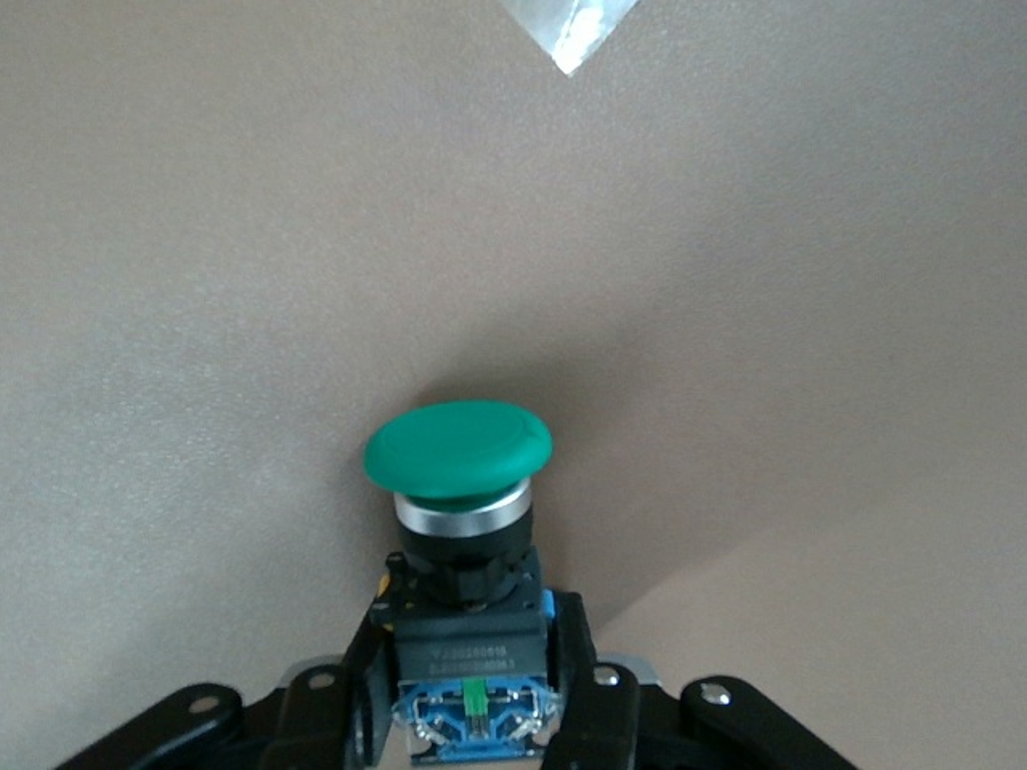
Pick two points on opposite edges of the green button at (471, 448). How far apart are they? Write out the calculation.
Actual size ≈ 3.7 cm
Opposite edges: (365, 458), (551, 441)
Size in the image = √((551 − 365)² + (458 − 441)²) = 187 px
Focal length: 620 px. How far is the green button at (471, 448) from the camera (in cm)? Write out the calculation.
Depth = focal length × actual size / size in the image = 620 × 3.7 / 187 = 12.3 cm
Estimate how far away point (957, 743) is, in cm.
18.0
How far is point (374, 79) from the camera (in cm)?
12.6
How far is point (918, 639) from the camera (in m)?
0.17
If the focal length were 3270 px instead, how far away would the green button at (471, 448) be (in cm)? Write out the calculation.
Depth = focal length × actual size / size in the image = 3270 × 3.7 / 187 = 64.7 cm
